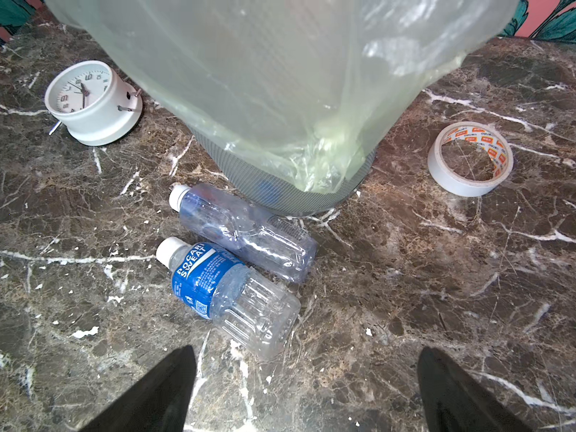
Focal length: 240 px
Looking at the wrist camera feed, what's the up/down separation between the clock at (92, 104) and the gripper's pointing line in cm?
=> up: 7.5 centimeters
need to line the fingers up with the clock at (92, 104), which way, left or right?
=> left
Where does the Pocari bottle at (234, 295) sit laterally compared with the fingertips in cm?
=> left: 6.2 centimeters
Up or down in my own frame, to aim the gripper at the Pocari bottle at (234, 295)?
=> down
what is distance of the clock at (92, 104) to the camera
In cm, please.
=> 33.1 centimeters
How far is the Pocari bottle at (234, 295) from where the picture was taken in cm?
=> 22.5 centimeters
